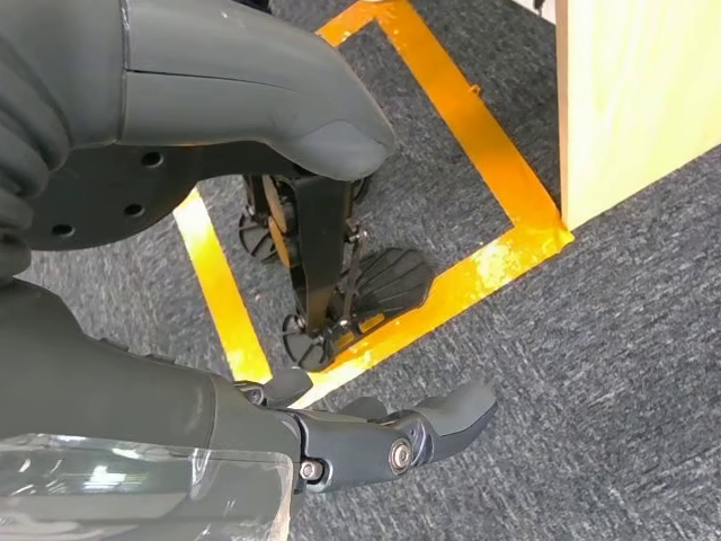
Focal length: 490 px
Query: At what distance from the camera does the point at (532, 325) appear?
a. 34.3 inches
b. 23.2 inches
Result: b. 23.2 inches
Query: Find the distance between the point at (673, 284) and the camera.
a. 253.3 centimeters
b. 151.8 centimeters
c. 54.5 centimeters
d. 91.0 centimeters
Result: c. 54.5 centimeters
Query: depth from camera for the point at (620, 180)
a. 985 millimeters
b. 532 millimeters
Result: b. 532 millimeters
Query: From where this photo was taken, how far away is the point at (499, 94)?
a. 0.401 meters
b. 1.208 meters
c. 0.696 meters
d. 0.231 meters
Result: c. 0.696 meters
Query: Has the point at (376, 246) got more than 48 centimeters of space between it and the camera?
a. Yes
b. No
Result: a. Yes
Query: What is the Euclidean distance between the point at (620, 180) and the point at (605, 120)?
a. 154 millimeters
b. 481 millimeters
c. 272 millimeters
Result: a. 154 millimeters
